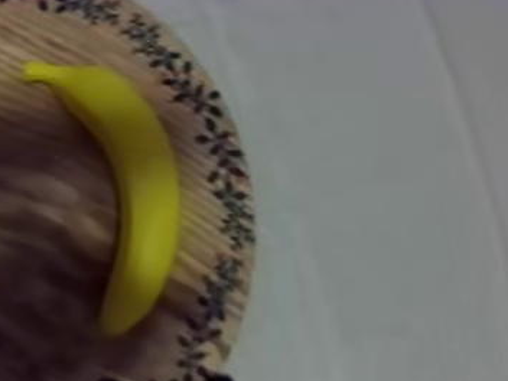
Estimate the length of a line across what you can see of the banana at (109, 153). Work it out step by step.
Physical size ~ 12.7 cm
Endpoints: (82, 66), (157, 301)
Size in the image = sqrt((157 - 82)**2 + (301 - 66)**2) = 247 px
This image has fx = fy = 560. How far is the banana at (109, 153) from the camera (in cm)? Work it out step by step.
Depth = focal length * physical size / size in the image = 560 * 12.7 / 247 = 28.8 cm
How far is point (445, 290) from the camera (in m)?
0.39
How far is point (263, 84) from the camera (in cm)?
33.4
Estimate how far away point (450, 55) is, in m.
0.40
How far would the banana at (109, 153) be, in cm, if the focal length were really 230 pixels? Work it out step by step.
Depth = focal length * physical size / size in the image = 230 * 12.7 / 247 = 11.8 cm
